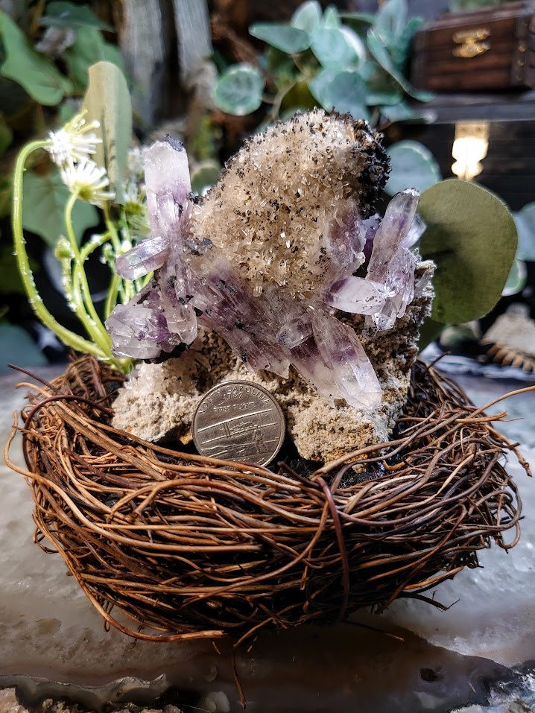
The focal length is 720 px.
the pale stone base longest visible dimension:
84 mm
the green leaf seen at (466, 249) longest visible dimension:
43 mm
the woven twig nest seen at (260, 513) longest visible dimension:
118 mm
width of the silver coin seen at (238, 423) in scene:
25 mm
